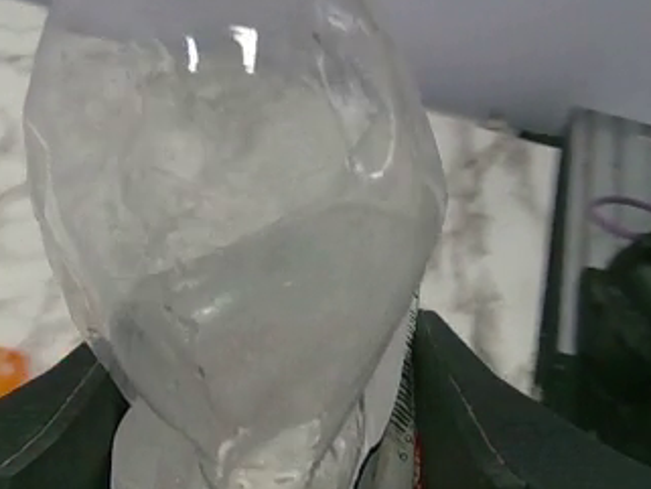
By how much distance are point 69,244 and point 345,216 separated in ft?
0.121

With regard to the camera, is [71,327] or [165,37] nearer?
[165,37]

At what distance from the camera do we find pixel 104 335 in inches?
3.88

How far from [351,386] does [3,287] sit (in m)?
0.554

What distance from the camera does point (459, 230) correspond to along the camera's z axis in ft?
2.255

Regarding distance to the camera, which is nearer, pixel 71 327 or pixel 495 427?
pixel 495 427

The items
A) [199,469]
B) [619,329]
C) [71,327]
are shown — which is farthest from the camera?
[71,327]

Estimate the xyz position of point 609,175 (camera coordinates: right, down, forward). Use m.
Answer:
(0.270, -0.066, 0.756)

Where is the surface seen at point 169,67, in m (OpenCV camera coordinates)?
(-0.018, -0.020, 0.090)

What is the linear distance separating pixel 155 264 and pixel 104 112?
0.020 metres

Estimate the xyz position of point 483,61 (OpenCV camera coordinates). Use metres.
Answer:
(0.158, -0.183, 0.792)

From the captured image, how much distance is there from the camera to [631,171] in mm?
764

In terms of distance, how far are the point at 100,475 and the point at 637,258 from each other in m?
0.468

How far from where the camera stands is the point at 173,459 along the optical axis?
105 mm

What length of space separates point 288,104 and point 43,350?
525 mm

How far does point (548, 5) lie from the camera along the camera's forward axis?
0.730m

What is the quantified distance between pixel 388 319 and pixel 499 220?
0.624 meters

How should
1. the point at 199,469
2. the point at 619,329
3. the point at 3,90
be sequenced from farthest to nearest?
the point at 3,90, the point at 619,329, the point at 199,469

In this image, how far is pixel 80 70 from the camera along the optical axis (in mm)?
96

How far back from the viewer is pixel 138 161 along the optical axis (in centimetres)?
9.3

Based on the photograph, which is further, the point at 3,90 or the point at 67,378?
the point at 3,90

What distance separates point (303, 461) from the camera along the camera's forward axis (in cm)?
10.1

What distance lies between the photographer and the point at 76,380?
0.106m
